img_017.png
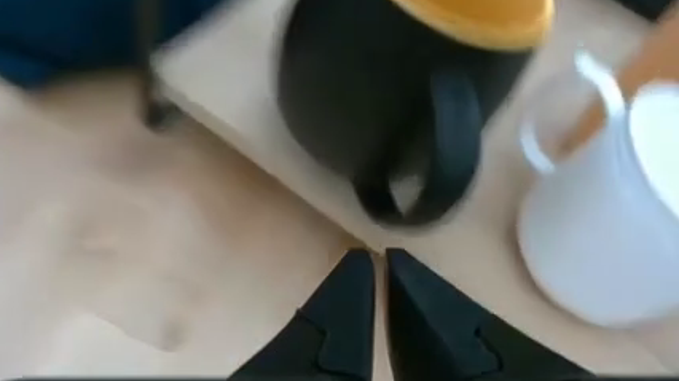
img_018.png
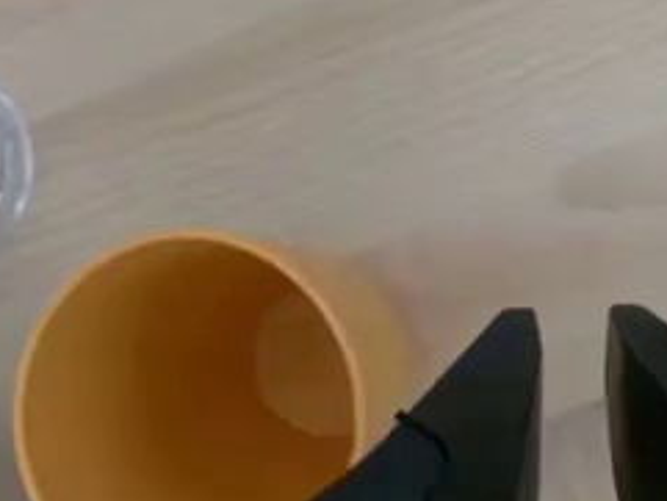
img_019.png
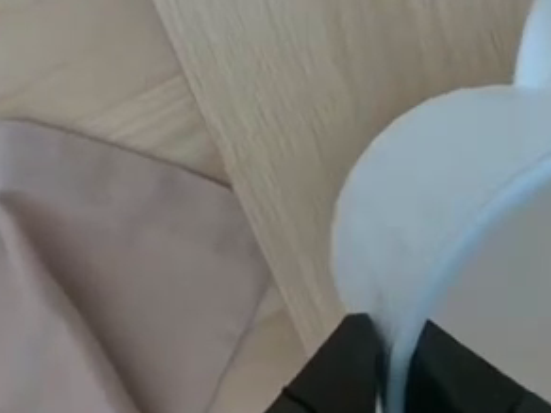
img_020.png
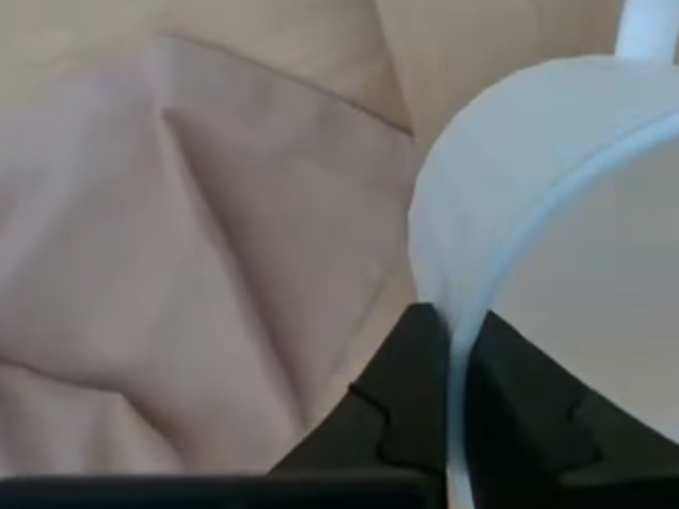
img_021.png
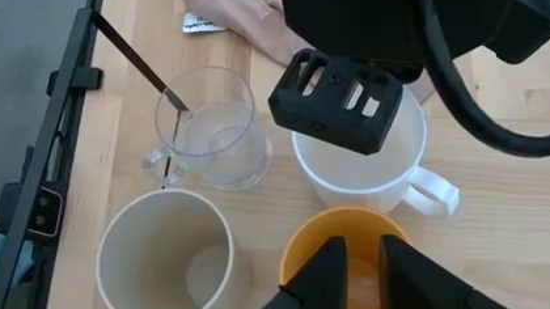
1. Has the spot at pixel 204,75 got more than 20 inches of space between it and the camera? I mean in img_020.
nope
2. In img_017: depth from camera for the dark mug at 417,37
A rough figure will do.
7 inches
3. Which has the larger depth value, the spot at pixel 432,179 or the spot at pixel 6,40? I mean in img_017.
the spot at pixel 6,40
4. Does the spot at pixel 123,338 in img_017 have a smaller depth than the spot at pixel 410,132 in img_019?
nope
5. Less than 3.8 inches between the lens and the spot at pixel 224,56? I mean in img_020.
nope
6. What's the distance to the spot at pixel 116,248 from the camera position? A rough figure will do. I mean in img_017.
10 inches
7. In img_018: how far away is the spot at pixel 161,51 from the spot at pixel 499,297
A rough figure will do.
6 inches
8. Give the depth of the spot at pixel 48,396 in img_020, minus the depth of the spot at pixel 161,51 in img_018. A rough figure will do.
-2 inches
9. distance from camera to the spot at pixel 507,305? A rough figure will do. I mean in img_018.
11 inches
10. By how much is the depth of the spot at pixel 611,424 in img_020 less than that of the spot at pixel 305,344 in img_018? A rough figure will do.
9 inches
